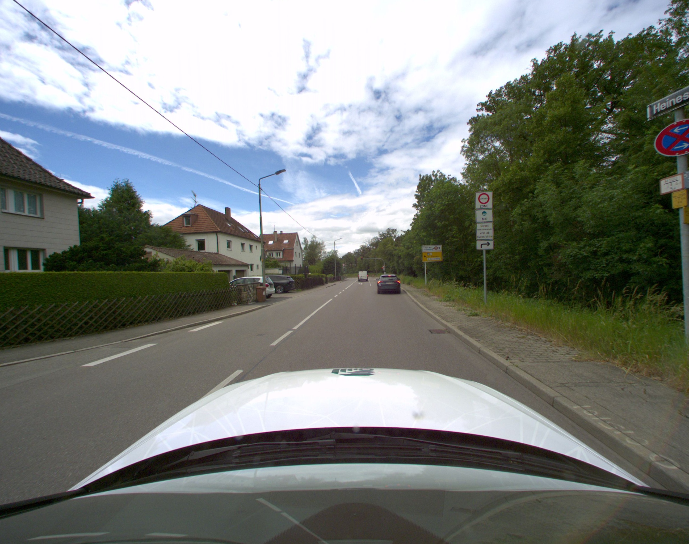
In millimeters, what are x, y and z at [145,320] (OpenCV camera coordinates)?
(-6776, 1643, 8582)

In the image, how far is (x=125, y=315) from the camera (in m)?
8.38

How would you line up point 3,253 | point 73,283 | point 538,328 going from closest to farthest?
point 538,328 < point 73,283 < point 3,253

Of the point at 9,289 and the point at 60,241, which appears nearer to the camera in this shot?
the point at 9,289

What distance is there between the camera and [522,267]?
1827 centimetres

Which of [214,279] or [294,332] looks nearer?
[294,332]

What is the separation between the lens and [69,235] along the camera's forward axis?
47.9 ft

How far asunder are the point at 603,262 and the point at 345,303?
36.8 feet

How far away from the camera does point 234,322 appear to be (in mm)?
9379

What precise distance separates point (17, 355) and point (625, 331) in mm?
11750

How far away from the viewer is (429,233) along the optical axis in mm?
26610

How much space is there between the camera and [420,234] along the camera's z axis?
83.7 ft

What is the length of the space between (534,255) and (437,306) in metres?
9.37

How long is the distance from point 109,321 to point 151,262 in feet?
36.7

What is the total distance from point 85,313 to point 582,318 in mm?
11989

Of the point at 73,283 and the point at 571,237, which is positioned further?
the point at 571,237

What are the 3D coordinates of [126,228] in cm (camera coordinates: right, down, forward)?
(-2038, -379, 2355)

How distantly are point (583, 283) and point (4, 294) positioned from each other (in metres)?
19.3

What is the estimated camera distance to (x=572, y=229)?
37.7 feet

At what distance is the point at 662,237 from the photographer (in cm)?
767

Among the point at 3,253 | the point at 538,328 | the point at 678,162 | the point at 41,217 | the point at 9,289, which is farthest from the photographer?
the point at 41,217

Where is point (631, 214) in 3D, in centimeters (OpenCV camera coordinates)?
(784, -153, 717)

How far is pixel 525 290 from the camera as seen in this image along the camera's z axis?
53.0ft
